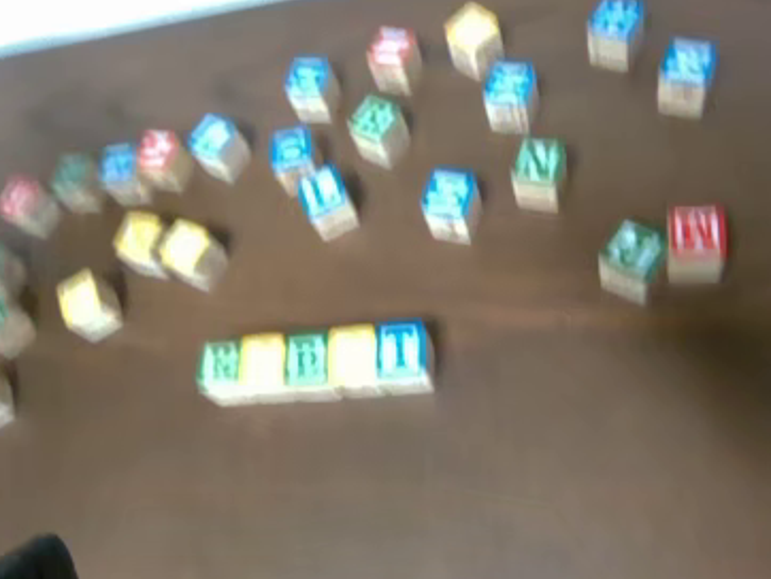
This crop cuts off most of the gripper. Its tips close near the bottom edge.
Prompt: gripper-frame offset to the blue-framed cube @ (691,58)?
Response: right by 0.182 meters, up by 0.042 meters, forward by 0.408 meters

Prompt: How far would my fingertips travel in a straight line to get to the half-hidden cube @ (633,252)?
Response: 0.346 meters

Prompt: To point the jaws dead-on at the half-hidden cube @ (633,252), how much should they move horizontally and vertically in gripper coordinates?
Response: right by 0.131 meters, down by 0.059 meters

